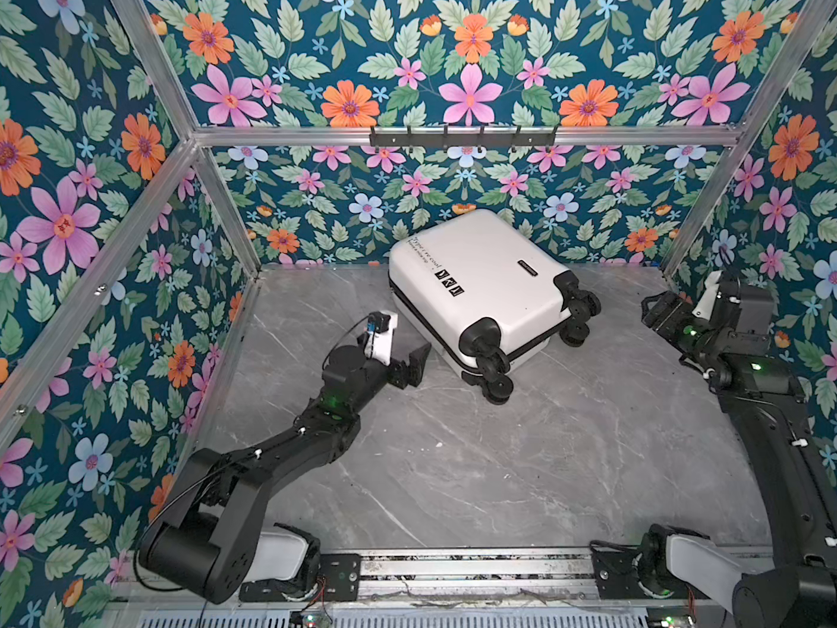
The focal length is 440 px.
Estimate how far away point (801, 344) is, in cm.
82.7
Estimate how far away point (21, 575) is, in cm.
59.1
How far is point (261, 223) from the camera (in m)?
1.150
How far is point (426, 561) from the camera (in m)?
0.782
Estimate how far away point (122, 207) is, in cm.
77.4
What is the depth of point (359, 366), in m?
0.667
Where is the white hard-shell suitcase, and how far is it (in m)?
(480, 286), 0.901 m
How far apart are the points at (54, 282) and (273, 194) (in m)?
0.517
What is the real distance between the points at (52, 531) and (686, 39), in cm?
133.2
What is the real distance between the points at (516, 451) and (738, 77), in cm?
87.0
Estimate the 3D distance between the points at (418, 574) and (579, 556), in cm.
29.0
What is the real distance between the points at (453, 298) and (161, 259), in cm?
59.7
